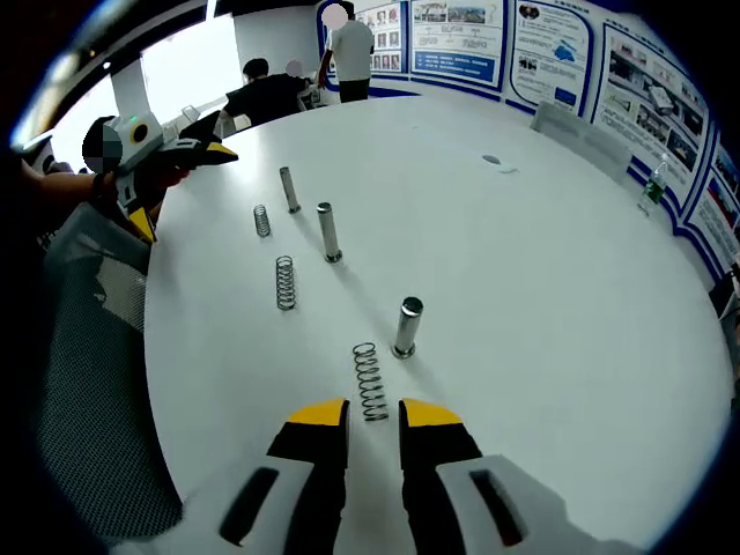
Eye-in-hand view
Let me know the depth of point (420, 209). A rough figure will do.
27 cm
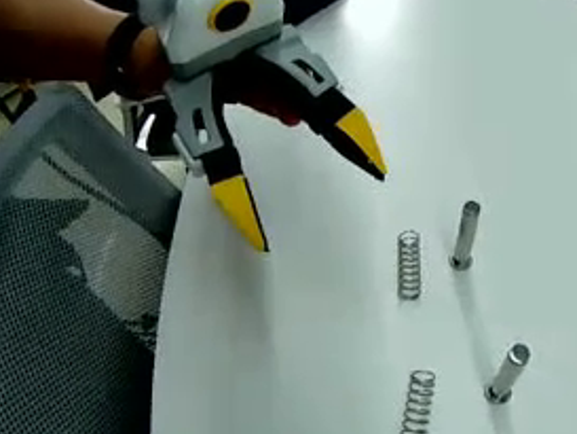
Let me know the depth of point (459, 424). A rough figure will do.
22 cm
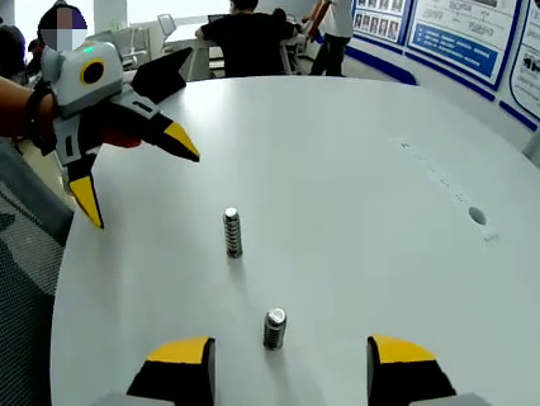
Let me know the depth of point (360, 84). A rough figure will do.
81 cm
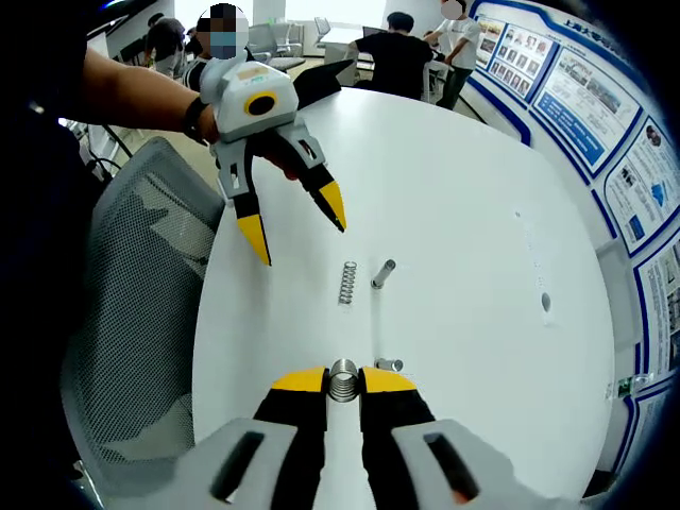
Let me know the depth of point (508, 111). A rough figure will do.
172 cm
